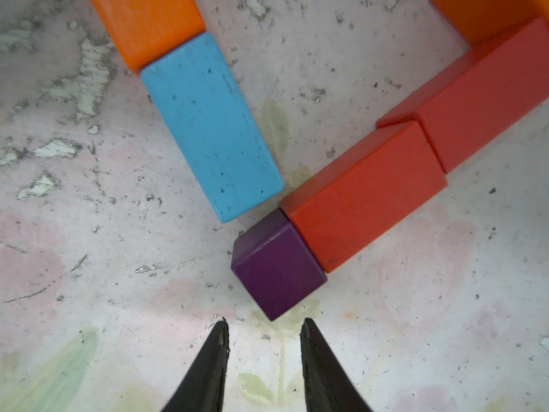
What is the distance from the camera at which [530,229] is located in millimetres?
140

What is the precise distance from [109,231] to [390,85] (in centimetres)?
15.3

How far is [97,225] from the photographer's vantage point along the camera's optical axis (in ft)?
0.354

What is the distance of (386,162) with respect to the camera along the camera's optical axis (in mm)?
91

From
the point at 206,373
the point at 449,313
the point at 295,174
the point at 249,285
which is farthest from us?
the point at 449,313

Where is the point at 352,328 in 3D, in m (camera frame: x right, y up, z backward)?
(0.044, -0.065, -0.136)

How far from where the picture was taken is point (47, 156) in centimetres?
10.0

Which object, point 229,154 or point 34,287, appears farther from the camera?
point 34,287

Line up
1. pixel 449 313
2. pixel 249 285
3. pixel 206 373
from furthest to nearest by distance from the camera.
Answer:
pixel 449 313
pixel 249 285
pixel 206 373

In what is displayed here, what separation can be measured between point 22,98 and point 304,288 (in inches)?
5.70

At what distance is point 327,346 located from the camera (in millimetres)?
80

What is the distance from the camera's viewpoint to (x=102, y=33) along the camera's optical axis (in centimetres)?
9.5

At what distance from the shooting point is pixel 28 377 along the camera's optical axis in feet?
0.379

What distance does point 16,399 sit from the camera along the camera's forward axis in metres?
0.117

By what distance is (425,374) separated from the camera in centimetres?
14.8

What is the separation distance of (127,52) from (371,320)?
0.535 ft

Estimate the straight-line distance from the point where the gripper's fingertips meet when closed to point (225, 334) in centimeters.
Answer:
1.6

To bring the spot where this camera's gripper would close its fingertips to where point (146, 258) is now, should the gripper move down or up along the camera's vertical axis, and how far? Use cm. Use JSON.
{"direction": "up", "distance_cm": 2.5}

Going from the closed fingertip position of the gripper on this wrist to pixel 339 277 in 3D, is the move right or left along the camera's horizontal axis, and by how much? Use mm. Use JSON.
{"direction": "right", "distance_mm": 40}

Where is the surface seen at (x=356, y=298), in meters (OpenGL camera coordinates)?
(0.046, -0.048, -0.133)

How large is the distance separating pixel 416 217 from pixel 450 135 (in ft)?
0.159

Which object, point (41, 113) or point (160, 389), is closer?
point (41, 113)

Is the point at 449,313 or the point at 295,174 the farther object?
the point at 449,313

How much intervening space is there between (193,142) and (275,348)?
11.3 centimetres

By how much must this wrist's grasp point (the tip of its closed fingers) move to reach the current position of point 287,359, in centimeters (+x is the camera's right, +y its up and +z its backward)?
(1.2, -3.2, -3.8)

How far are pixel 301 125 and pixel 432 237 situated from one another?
93mm

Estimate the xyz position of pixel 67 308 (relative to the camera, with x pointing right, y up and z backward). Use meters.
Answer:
(-0.106, -0.049, -0.113)
